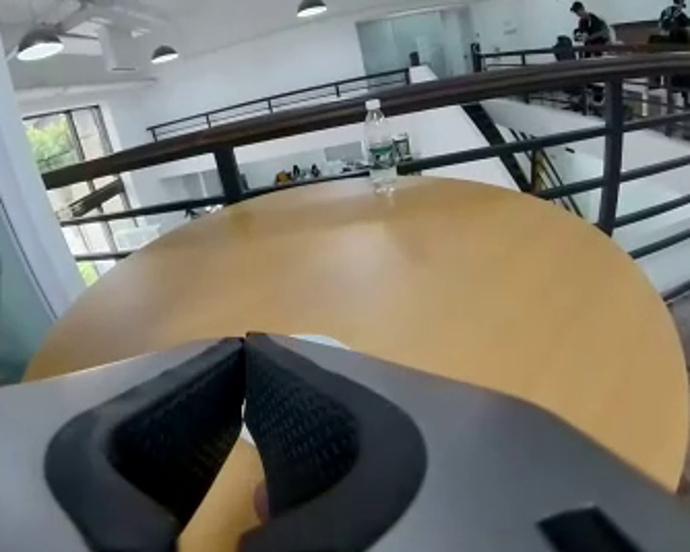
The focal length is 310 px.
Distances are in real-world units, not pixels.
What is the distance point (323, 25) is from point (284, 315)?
17.345 feet

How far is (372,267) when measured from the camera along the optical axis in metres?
0.533

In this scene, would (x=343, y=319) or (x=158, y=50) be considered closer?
(x=343, y=319)

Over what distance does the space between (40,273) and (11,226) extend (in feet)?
0.685

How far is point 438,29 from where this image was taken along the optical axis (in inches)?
170.60

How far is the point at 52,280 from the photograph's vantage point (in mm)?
855

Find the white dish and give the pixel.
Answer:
(323, 340)

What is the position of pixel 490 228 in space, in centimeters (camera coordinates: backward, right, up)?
(-57.0, 26.4, 7.4)

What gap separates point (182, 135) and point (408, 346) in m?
0.879

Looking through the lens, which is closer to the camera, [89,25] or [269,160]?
[89,25]

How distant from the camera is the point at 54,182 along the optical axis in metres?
0.837

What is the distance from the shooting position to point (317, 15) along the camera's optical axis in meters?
3.841

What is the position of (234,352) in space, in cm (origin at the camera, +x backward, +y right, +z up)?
(-10.2, -3.5, -2.7)

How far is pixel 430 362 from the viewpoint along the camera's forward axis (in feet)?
1.228

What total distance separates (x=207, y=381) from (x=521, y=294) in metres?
0.441

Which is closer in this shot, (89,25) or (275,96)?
(89,25)

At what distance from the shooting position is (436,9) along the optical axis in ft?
13.434

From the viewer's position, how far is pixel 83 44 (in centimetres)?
225.8
